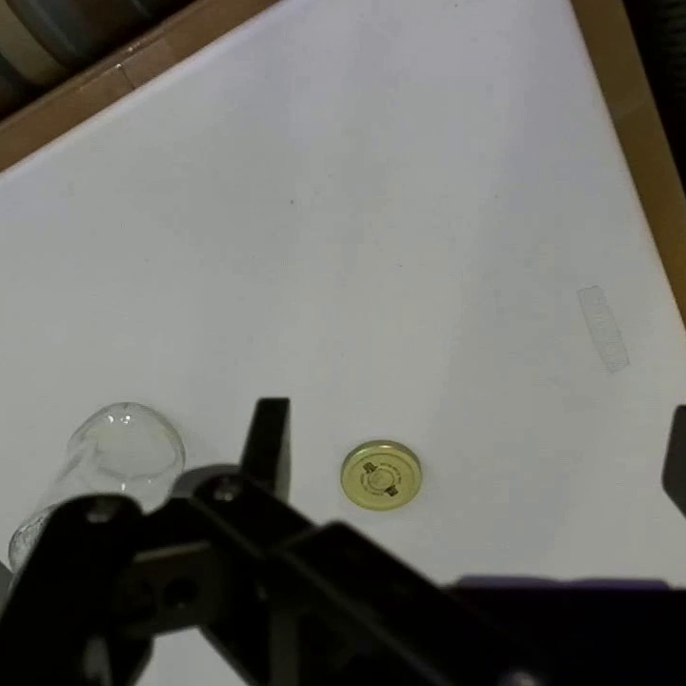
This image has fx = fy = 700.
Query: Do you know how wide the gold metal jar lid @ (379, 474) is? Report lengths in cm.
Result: 6.7
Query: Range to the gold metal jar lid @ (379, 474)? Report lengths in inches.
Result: 22.9
